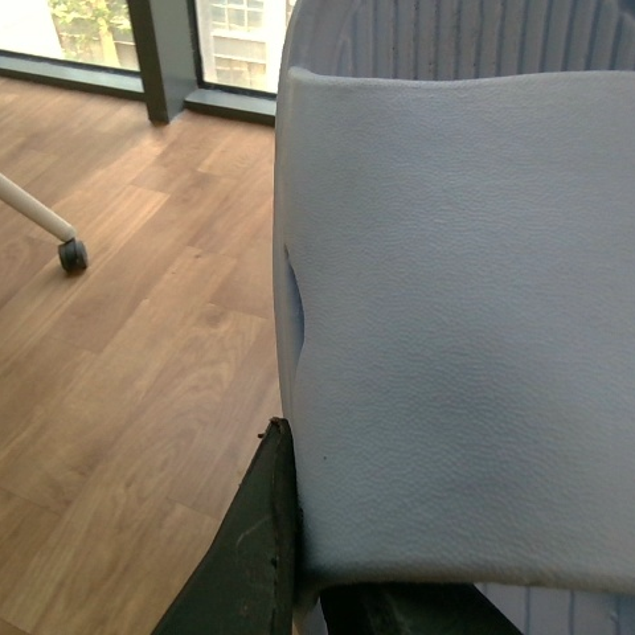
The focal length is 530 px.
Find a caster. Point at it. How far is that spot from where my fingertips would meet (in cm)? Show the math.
Where the fingertips would meet: pixel (297, 435), depth: about 10.2 cm
Caster: pixel (70, 253), depth: about 93.3 cm
Ahead = object depth - fingertip depth = 93.3 - 10.2 = 83.1 cm
Right of the fingertips: about -32.9 cm
Down from the fingertips: about -14.7 cm
Total distance = sqrt(ahead^2 + right^2 + down^2) = sqrt(83.1^2 + (-32.9)^2 + (-14.7)^2) = 90.6 cm
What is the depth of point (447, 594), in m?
0.055
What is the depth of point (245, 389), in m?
0.747
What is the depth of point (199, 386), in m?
0.755
